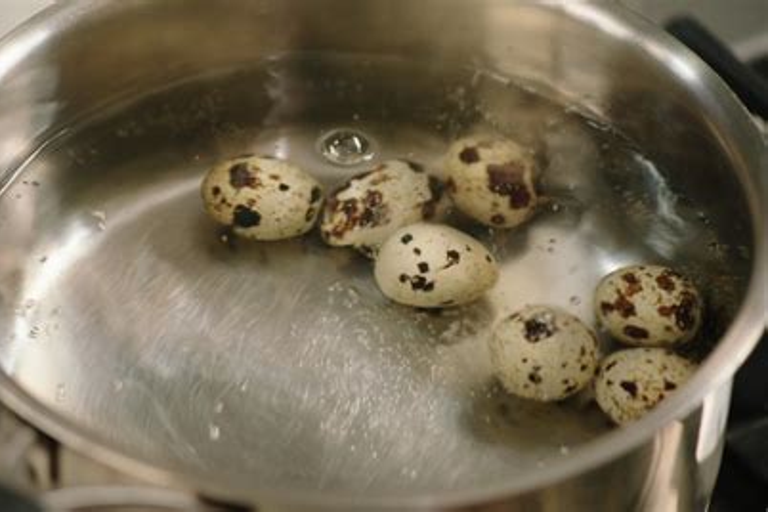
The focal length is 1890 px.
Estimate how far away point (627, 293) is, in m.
0.49
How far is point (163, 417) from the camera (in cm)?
48.6
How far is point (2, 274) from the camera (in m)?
0.52
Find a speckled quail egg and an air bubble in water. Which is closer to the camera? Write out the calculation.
Speckled quail egg: at (434, 266), depth ~ 49.2 cm
Air bubble in water: at (346, 148), depth ~ 55.7 cm
Depths: 49.2 < 55.7
Answer: speckled quail egg
